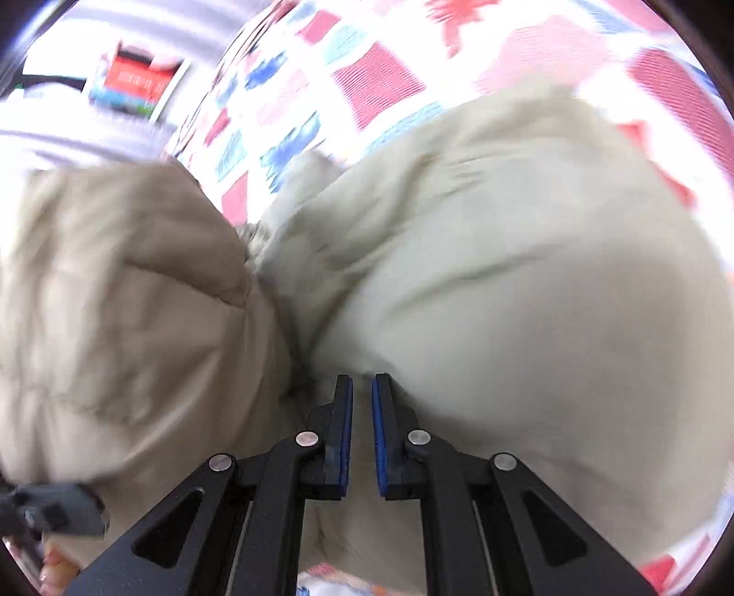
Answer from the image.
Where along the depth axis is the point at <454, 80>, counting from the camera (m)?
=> 0.179 m
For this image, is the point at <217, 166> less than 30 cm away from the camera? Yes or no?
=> no
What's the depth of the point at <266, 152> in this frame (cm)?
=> 36.9 cm
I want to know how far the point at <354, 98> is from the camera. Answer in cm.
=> 26.1 cm
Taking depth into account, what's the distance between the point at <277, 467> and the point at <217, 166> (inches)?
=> 22.9 in
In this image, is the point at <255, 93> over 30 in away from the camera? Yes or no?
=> no
